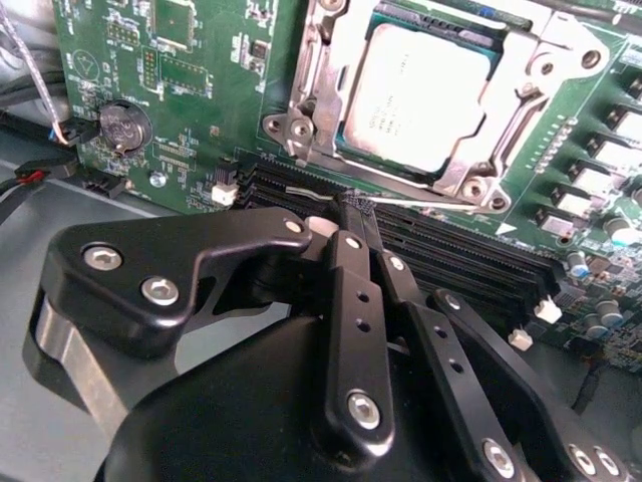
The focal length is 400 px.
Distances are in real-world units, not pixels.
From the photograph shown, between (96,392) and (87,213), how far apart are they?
15.0cm

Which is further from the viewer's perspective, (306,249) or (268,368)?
(306,249)

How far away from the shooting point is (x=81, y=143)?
0.176 meters

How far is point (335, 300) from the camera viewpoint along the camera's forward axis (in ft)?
0.286

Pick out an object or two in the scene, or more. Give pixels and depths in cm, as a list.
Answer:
- closed cpu cover (331, 55): 13.3 cm
- thin silver locking lever (421, 204): 16.2 cm

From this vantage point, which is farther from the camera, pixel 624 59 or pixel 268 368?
pixel 624 59

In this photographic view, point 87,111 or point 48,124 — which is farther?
point 48,124

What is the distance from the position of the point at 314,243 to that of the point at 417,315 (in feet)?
0.123

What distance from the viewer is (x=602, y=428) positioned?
6.58 inches

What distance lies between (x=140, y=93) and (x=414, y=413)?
0.162 metres

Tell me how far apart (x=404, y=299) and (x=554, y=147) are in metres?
0.083

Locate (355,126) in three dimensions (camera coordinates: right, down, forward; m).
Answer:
(0.013, -0.041, 0.144)

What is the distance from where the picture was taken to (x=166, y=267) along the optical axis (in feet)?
0.257

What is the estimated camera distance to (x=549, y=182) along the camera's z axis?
146 millimetres

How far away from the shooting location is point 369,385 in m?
0.068

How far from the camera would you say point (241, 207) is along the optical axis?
0.590ft

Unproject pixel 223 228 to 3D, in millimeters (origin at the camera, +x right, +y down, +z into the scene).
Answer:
(-24, -3, 97)

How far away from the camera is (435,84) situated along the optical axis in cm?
12.9
